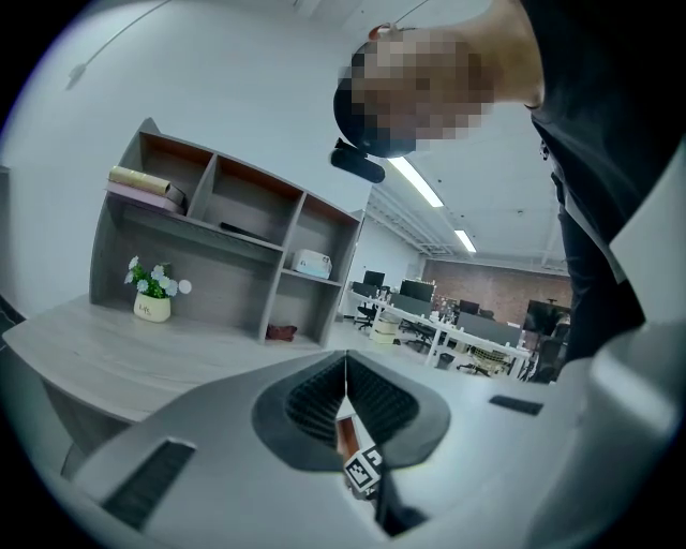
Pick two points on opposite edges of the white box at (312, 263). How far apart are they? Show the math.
True size ~ 14.6 cm
Endpoints: (293, 258), (331, 268)
Size in the image = sqrt((331 - 293)**2 + (268 - 258)**2) = 39 px
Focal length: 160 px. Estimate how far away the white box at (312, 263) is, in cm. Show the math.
Depth = focal length * true size / size in the image = 160 * 14.6 / 39 = 59.9 cm
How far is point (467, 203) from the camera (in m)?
2.211
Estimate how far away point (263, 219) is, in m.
0.530
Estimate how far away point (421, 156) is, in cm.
169.9
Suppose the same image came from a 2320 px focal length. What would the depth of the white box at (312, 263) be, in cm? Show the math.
Depth = focal length * true size / size in the image = 2320 * 14.6 / 39 = 868.5 cm
